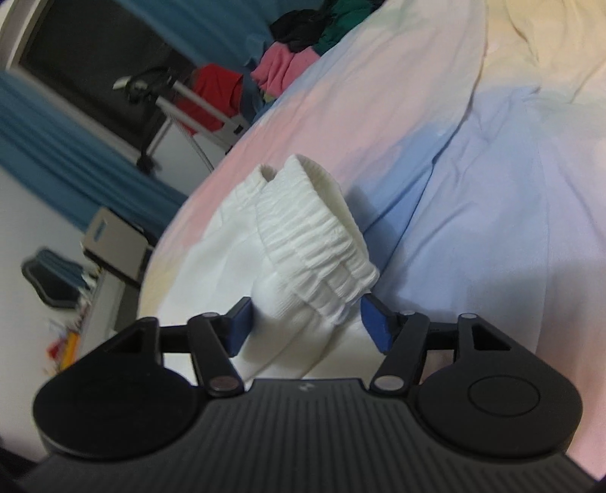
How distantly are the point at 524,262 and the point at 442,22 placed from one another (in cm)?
38.7

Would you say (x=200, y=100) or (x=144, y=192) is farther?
(x=144, y=192)

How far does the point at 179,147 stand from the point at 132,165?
334 millimetres

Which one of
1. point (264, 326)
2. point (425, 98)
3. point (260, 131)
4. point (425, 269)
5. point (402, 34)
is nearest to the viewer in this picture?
point (264, 326)

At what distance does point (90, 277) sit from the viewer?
4.729ft

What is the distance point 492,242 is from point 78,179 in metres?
2.083

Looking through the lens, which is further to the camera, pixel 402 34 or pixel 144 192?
pixel 144 192

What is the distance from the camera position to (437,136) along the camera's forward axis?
210 mm

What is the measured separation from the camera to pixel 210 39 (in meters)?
1.126

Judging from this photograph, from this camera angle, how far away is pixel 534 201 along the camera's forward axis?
126 millimetres

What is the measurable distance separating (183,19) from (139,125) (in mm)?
743

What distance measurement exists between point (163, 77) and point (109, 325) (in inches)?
49.32

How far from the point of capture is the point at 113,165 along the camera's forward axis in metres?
1.410

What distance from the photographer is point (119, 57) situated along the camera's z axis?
1.107 meters

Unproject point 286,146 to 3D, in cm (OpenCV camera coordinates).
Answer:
(-3.5, -13.5, 41.5)

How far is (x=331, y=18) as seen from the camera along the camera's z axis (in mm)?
936

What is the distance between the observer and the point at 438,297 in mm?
148

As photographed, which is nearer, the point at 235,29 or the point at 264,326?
the point at 264,326

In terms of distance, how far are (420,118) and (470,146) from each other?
0.071 metres

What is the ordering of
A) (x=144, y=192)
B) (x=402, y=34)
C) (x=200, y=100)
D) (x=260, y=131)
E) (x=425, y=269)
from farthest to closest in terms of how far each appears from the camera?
1. (x=144, y=192)
2. (x=200, y=100)
3. (x=260, y=131)
4. (x=402, y=34)
5. (x=425, y=269)

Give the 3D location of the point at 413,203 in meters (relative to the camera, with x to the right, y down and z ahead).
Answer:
(0.076, -0.024, 0.199)

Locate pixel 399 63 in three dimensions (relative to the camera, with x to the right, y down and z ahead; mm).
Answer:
(118, -227, 312)

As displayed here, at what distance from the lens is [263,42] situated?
1.219 m
